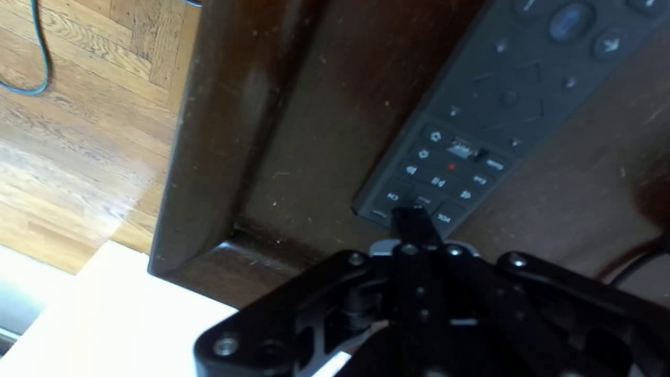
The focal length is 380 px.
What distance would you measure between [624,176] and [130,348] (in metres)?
1.365

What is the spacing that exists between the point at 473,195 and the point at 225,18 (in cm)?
11.4

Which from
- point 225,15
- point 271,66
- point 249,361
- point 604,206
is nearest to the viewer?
point 249,361

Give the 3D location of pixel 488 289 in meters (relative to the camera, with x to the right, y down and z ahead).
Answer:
(0.039, 0.026, 0.098)

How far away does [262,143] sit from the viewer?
17.9 centimetres

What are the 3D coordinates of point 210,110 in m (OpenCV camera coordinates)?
(-0.048, -0.030, 0.145)

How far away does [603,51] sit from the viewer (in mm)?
117

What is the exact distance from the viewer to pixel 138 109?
1002mm

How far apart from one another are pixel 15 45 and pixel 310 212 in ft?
3.720

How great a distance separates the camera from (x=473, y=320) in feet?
0.324

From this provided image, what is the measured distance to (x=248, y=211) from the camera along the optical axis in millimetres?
210

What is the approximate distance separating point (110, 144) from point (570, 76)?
3.964 ft

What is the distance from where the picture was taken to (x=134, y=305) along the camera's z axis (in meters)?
1.267

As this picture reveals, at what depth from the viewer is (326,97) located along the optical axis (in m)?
0.162

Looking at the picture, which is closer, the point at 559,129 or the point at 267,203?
the point at 559,129

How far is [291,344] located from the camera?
3.45 inches

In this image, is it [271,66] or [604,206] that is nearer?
[271,66]

